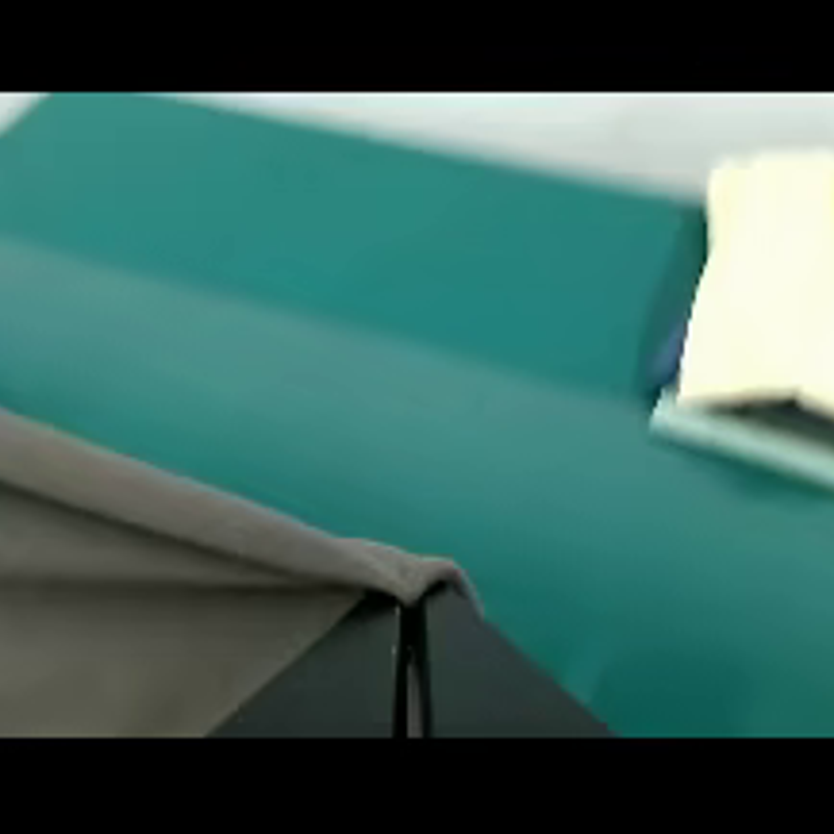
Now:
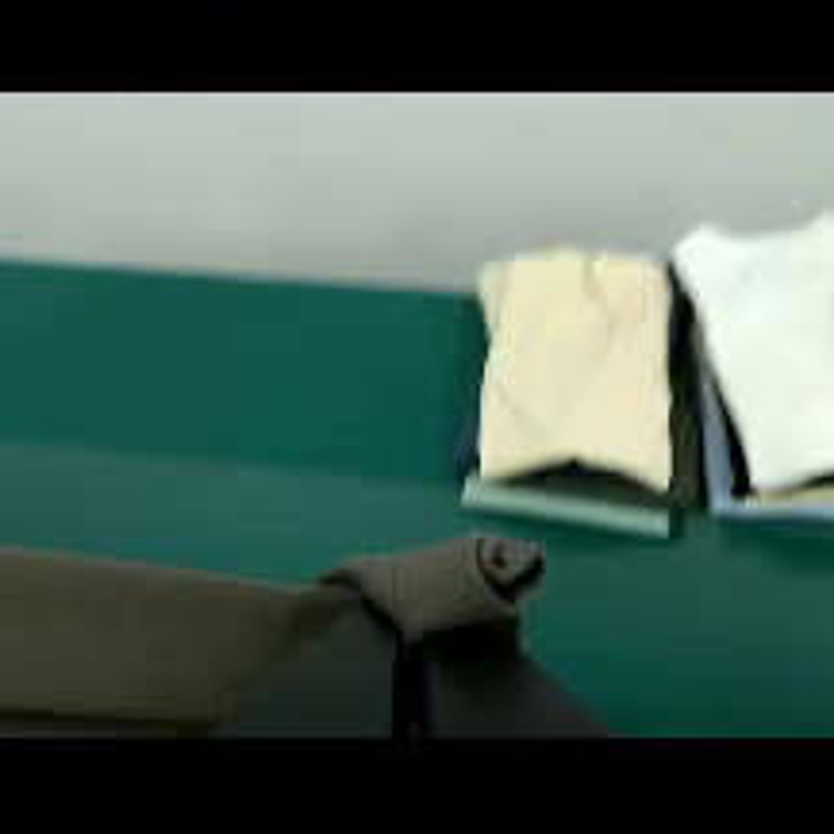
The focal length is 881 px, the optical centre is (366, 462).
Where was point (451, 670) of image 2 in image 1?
on the gripper
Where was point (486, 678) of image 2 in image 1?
on the gripper
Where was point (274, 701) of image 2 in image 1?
on the gripper
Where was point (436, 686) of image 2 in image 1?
on the gripper
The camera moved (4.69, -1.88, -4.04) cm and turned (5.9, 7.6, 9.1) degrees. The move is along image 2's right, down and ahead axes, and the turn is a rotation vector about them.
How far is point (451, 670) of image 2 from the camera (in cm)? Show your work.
Match in image 1: it moves with the camera, so can't triangulate
Depth by eye: about 12.4 cm
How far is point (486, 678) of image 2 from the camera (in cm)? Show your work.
Match in image 1: it moves with the camera, so can't triangulate
Depth by eye: about 11.9 cm
